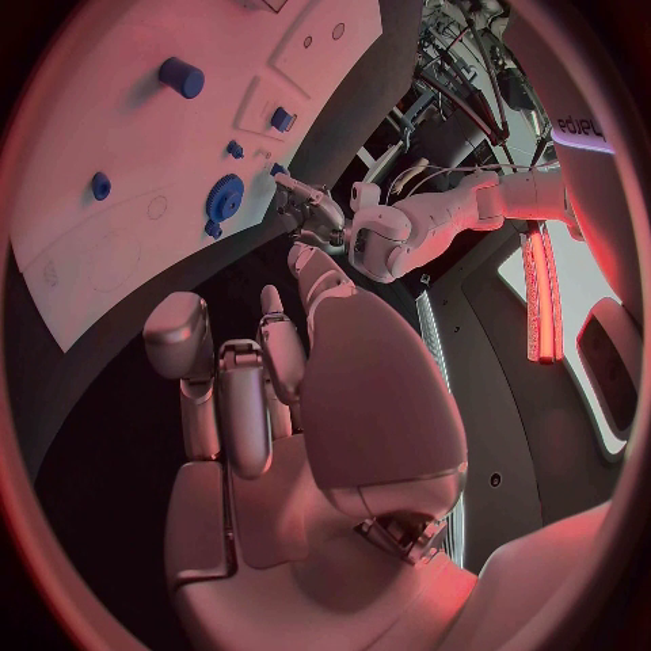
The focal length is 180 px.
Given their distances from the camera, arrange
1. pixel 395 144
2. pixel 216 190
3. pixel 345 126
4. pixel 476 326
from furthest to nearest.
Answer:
pixel 476 326, pixel 395 144, pixel 345 126, pixel 216 190

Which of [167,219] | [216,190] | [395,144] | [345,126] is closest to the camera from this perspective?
[167,219]

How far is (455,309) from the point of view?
2038 mm

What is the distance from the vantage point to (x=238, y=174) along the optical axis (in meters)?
0.214

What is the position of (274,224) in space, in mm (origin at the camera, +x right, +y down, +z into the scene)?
(-131, -233, 490)

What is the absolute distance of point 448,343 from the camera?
1.869m

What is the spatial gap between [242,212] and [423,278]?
3.215 meters

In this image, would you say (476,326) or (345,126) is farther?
(476,326)

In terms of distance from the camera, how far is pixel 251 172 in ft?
0.778

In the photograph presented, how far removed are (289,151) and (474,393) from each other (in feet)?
6.269

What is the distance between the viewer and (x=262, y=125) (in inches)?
6.71

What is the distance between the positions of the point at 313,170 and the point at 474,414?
5.885 ft

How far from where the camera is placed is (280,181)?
0.264 meters

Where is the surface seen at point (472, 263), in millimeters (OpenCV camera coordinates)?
(2264, -728, 2102)

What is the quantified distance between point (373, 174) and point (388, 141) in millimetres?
301

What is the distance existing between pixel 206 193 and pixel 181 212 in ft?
0.131

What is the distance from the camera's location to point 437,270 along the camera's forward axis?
2.731 metres

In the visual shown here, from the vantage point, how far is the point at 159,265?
0.187 m

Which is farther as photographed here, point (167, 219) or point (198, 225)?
point (198, 225)

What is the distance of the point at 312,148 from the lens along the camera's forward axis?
1.074ft

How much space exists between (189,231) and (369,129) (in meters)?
0.606

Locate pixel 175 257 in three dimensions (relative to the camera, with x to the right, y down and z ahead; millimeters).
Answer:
(-210, -79, 211)

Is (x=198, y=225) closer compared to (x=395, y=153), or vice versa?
(x=198, y=225)
